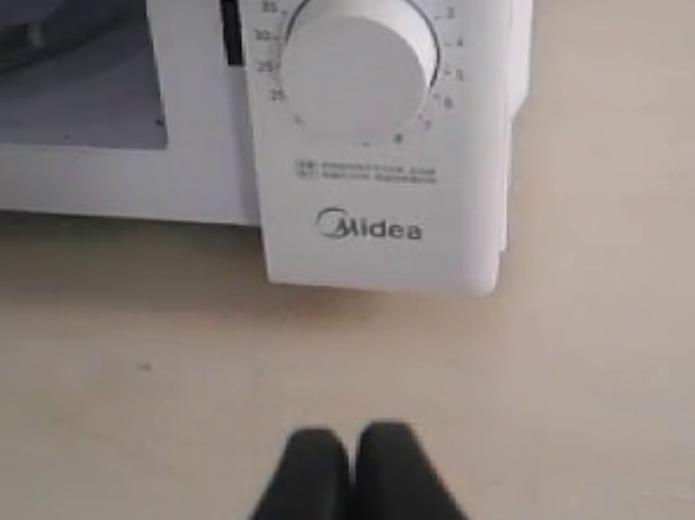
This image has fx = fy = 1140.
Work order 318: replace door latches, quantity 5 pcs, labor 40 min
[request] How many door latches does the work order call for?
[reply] It calls for 5 pcs.
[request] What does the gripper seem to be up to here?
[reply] It looks like it's approaching a microwave, perhaps to turn its knob or open its door.
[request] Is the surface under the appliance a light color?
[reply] Yes, it's light beige.
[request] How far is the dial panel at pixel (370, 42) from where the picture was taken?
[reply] 32.2 centimetres
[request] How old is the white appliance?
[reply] The photo can't show how old it is.
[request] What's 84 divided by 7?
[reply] It's 12.
